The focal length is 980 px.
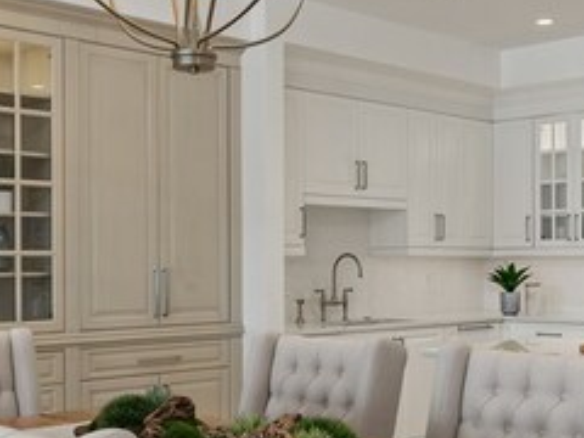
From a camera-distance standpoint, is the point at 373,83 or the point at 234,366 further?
the point at 373,83

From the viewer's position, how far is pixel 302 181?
547 centimetres

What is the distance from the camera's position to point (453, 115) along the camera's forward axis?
21.3 ft

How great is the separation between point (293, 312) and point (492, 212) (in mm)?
1788

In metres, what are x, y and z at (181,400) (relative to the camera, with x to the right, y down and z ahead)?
(-0.28, 0.46, 2.50)

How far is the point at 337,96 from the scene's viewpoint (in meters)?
5.71

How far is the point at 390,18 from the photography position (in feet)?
18.6

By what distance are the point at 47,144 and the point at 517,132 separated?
3.45m

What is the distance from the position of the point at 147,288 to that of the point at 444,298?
2.67 metres

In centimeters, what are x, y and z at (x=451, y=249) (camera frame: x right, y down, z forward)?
(105, 20, 641)

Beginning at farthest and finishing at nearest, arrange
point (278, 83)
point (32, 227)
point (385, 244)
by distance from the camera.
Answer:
point (385, 244)
point (278, 83)
point (32, 227)

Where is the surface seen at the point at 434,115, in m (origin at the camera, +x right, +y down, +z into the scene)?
(0.92, -0.66, 6.31)

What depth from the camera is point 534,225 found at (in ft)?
21.4

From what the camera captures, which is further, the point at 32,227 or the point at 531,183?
the point at 531,183

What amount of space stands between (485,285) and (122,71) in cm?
337

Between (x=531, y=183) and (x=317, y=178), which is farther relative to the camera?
(x=531, y=183)

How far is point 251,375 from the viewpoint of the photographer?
3153 mm

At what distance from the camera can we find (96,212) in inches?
178

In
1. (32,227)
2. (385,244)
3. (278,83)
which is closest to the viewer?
(32,227)

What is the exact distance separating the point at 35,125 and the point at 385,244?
2.60m

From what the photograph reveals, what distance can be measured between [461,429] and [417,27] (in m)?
3.73

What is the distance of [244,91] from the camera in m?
5.13

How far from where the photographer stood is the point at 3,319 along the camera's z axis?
4.22m
